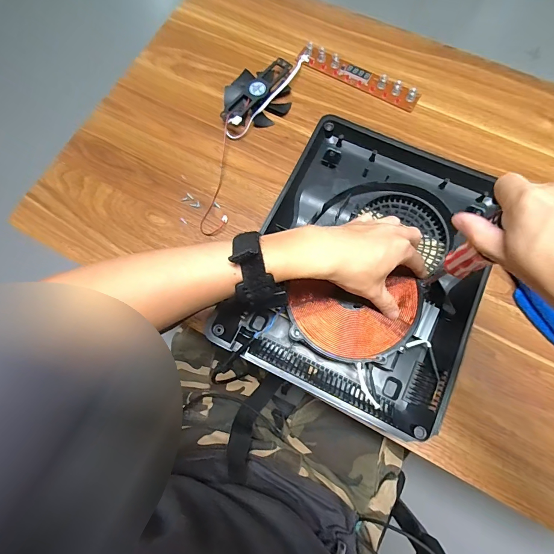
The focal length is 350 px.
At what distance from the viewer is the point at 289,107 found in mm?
549

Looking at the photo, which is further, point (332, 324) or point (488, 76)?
point (488, 76)

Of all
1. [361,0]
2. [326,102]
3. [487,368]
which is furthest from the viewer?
[361,0]

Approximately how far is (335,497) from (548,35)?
8.249 ft

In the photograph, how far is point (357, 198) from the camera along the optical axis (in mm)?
469

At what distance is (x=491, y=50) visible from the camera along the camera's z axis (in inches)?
78.84

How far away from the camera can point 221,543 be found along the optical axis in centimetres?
30.0

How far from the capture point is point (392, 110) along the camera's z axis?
0.548 m

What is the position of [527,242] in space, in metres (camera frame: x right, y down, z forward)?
(0.148, -0.020, 0.204)

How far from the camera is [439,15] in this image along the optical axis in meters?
1.974

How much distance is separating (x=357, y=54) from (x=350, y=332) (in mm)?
479

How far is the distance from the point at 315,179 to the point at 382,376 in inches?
10.78

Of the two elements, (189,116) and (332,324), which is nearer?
(332,324)

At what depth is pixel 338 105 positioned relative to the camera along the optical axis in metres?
0.552

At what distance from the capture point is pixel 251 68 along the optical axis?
595 mm

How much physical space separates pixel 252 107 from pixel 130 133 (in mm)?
198

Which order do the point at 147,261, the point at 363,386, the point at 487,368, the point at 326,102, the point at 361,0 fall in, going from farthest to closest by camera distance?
1. the point at 361,0
2. the point at 326,102
3. the point at 487,368
4. the point at 363,386
5. the point at 147,261

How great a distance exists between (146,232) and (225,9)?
418mm

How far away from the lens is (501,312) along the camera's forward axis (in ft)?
1.476

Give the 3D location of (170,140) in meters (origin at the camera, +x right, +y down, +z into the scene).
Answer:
(-0.167, -0.213, 0.541)

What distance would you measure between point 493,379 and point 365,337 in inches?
7.02

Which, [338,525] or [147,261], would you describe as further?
[338,525]

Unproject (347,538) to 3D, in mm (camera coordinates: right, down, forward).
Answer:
(101, 375, 496)
